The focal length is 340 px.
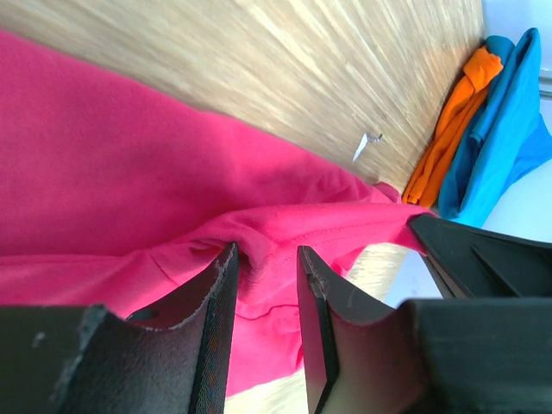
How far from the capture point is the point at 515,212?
49.7 centimetres

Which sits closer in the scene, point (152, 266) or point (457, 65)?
point (152, 266)

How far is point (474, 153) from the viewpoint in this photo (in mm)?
363

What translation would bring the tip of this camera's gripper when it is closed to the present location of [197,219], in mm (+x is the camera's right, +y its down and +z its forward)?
(-33, -13, 6)

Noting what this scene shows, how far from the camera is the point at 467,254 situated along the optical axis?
7.84 inches

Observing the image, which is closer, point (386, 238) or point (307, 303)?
point (307, 303)

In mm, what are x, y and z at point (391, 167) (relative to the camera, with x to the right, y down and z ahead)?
(113, -41, 335)

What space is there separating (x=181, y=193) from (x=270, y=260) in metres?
0.055

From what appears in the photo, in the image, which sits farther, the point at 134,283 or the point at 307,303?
the point at 134,283

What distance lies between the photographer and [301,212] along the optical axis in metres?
0.173

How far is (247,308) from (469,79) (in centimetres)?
33.3

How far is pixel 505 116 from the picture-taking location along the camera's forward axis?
342mm

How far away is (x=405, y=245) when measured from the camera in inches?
8.50

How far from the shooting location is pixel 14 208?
0.339ft

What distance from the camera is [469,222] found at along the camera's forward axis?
38.1cm

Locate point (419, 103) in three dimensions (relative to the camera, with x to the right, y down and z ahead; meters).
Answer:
(0.137, -0.101, 0.324)

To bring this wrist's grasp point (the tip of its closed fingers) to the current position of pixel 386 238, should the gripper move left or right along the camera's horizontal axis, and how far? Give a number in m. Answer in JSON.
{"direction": "right", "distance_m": 0.072}

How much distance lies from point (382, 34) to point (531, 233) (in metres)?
0.418

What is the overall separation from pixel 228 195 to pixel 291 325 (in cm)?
12.8

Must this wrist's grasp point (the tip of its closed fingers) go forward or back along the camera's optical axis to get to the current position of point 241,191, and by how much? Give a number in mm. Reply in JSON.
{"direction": "forward", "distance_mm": 21}

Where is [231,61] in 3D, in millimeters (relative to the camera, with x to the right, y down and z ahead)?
(-20, -65, 150)

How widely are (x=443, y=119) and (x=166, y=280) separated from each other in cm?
35.2

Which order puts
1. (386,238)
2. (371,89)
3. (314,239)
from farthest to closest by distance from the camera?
(371,89) → (386,238) → (314,239)

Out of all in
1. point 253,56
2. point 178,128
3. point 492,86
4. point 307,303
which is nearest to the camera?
point 307,303

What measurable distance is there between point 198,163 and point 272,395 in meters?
0.295

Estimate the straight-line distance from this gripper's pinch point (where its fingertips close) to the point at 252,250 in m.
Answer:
0.011

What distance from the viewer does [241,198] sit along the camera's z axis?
0.171 metres
